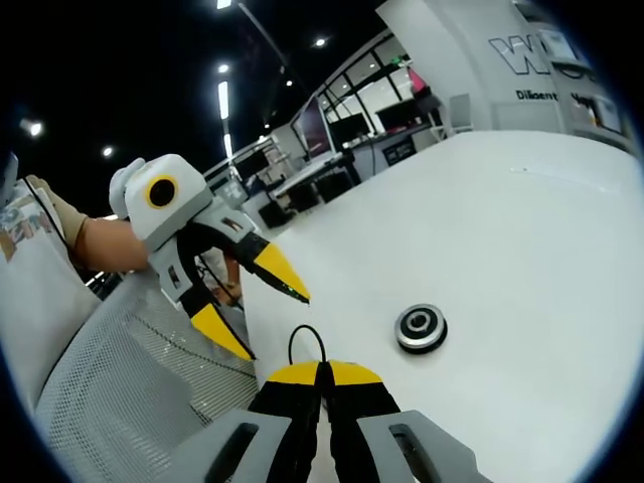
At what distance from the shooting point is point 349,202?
0.55 metres

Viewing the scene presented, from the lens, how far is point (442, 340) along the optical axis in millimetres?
138

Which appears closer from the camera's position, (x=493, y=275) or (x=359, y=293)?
(x=493, y=275)

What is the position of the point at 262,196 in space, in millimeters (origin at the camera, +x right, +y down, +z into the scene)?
(-1088, -1005, 3487)

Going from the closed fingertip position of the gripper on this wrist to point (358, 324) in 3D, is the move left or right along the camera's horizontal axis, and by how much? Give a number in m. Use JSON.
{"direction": "right", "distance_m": 0.030}

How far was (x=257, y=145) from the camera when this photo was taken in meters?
4.46

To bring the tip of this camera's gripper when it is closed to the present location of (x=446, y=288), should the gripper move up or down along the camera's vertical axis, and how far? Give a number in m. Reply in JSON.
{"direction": "up", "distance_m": 0.028}

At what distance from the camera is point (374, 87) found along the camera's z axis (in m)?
2.79

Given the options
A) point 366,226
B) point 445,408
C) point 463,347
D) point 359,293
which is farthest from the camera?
point 366,226

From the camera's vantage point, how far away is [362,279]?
0.868ft

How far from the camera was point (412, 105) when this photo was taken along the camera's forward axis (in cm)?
221.1

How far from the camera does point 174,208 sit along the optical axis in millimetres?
140

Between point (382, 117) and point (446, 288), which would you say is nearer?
point (446, 288)

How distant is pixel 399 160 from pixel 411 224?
2.00 m

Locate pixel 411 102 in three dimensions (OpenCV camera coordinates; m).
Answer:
(1.186, -2.104, 2.202)

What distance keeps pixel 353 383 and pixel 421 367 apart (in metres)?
0.09

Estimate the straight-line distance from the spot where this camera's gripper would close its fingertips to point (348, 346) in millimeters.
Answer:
72

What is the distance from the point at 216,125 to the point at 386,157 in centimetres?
323.0

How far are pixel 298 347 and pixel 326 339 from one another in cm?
3.4

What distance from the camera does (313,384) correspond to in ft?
0.24

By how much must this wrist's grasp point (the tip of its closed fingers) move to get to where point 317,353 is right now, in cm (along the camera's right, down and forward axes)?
(-1.1, 3.8, 7.2)

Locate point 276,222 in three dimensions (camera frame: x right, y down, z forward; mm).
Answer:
(-861, -562, 3672)

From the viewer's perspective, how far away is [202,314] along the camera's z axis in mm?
122

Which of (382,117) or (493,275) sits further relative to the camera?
(382,117)

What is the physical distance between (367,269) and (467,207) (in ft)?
0.63

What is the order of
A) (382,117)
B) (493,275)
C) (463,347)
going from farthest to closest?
(382,117) → (493,275) → (463,347)

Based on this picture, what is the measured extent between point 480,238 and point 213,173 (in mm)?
5388
